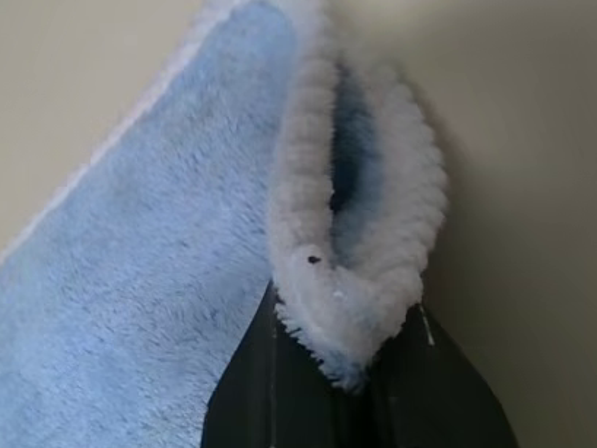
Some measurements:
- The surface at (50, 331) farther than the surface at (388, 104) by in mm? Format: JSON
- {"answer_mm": 50}
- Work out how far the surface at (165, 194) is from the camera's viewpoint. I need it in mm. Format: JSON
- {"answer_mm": 119}
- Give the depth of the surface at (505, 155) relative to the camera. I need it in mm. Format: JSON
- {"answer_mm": 84}
